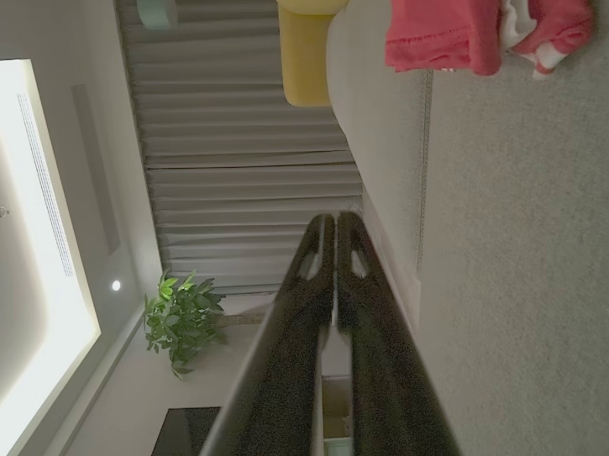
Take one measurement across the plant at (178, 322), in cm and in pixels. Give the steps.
Physical span: about 67.2 cm
Endpoints: (148, 349), (213, 293)
Span in the image = sqrt((213 - 148)^2 + (349 - 293)^2) = 86 px
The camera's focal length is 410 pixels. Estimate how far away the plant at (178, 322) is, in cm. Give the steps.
Distance from the camera = focal length * physical span / span in the image = 410 * 67.2 / 86 = 320.4 cm
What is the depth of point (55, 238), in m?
3.098
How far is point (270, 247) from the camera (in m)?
4.168
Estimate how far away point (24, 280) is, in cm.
281.5
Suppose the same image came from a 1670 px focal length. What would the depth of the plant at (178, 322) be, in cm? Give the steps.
Distance from the camera = focal length * physical span / span in the image = 1670 * 67.2 / 86 = 1304.9 cm
